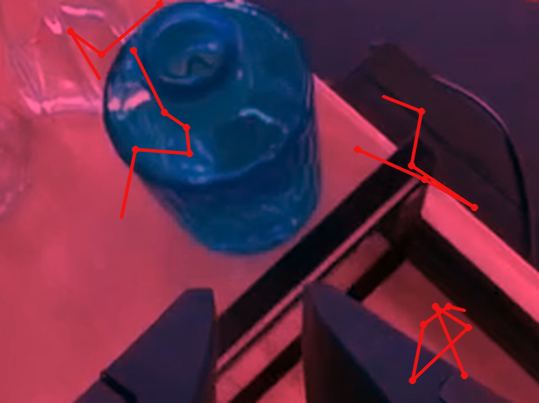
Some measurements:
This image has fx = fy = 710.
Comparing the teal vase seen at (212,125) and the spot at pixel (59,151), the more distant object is the spot at pixel (59,151).
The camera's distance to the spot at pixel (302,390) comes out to 0.401 meters.
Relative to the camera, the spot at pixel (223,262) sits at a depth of 0.276 meters.
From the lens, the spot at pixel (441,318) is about 0.406 meters away.
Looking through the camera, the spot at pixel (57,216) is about 0.289 meters away.
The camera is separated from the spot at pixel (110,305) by 0.275 meters.
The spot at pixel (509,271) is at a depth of 0.402 meters.
